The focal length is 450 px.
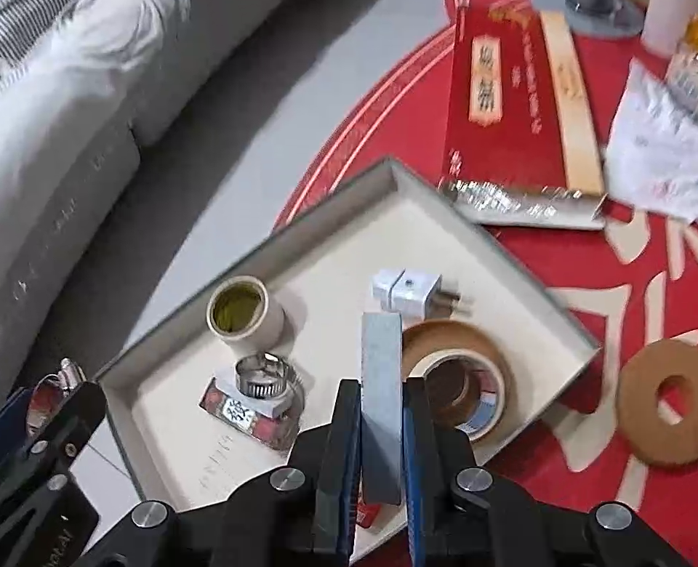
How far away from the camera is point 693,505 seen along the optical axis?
0.643 ft

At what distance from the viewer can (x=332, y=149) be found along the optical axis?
392 millimetres

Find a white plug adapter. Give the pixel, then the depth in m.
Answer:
[408,293], 0.283 m

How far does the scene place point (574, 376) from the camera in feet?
0.74

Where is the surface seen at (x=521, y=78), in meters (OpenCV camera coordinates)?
(0.154, -0.187, 0.356)

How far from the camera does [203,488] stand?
0.28m

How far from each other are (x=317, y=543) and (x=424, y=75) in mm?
442

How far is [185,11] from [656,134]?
3.029 ft

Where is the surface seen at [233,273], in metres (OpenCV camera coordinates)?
(-0.083, -0.007, 0.316)

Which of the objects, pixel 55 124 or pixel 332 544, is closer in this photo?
pixel 332 544

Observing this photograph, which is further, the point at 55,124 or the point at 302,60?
the point at 302,60

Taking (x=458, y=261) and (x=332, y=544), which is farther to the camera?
(x=458, y=261)

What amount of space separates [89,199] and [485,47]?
77.1cm

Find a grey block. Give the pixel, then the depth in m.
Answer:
(380,405), 0.103 m

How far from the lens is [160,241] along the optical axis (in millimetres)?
971

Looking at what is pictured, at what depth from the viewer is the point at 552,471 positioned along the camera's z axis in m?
0.23

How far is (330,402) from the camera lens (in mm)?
283

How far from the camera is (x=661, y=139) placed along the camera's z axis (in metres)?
0.31

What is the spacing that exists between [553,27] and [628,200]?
0.23 meters
